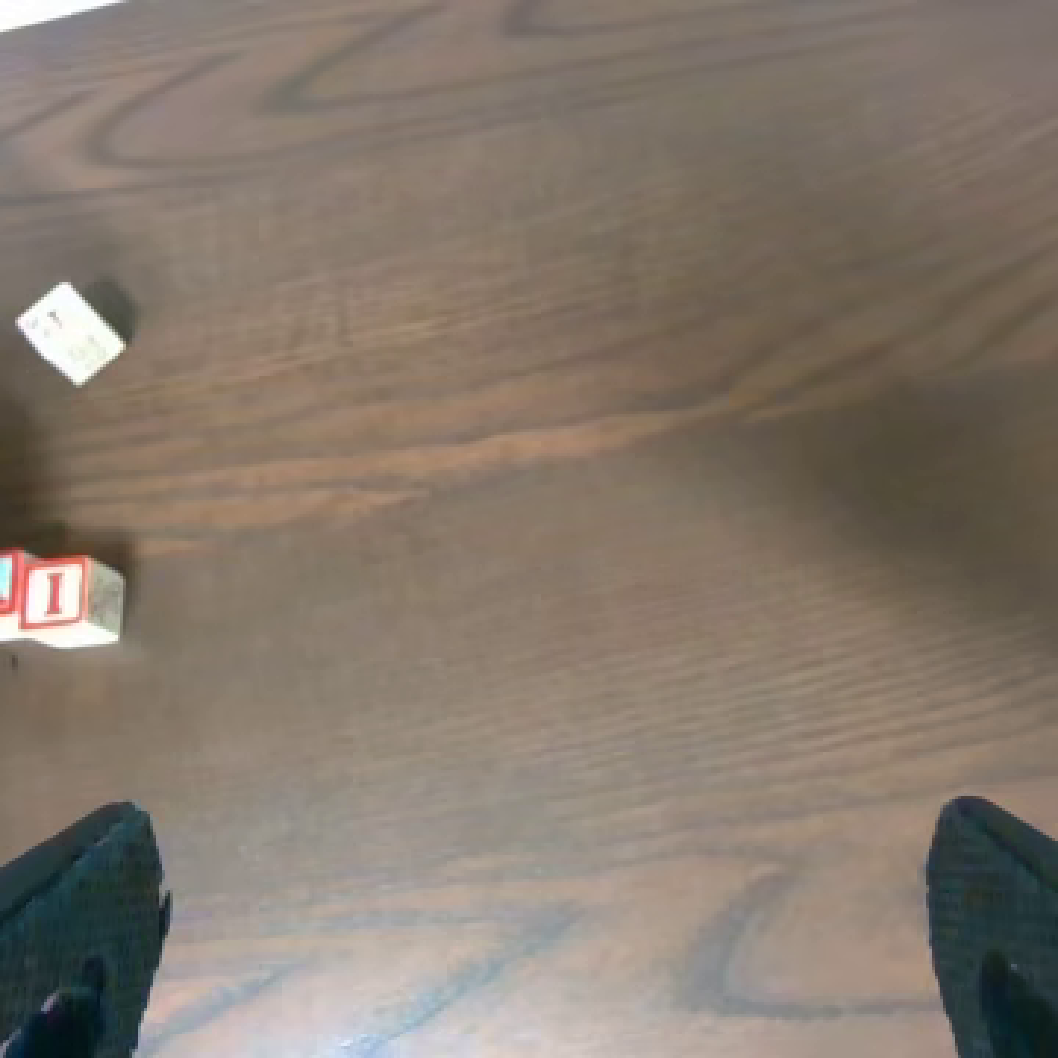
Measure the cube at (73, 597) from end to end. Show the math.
True span ~ 3.8 cm
Opposite edges: (73, 559), (73, 648)
Span in the image = 648 - 559 = 89 px
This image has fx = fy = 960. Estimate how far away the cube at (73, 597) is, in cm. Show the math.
Distance = focal length * true span / span in the image = 960 * 3.8 / 89 = 41.0 cm
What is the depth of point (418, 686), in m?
0.393
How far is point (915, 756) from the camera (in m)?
0.361
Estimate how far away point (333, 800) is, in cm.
38.2
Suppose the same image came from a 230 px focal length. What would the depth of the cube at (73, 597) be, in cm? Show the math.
Distance = focal length * true span / span in the image = 230 * 3.8 / 89 = 9.8 cm
